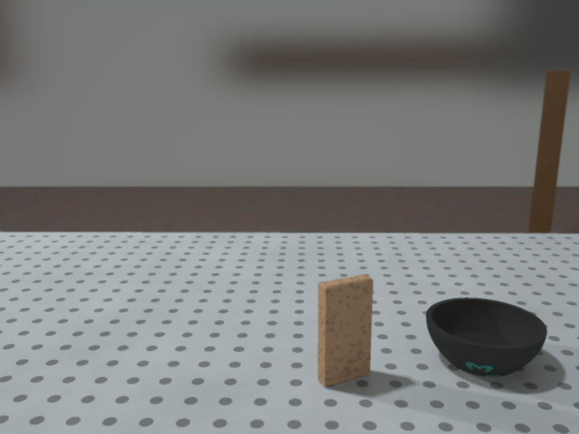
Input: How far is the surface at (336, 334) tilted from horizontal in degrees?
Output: 90°.
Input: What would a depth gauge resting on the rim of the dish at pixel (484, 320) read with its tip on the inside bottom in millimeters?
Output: 17 mm.
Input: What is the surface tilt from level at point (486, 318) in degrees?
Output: 65°.
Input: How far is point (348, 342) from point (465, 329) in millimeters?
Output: 85 mm.
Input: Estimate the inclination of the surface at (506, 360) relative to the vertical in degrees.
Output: 19°.
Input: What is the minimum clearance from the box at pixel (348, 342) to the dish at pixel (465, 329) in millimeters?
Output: 34 mm.
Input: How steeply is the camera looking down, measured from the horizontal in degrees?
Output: 15°.
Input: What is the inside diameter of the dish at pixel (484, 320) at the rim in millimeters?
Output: 54 mm.
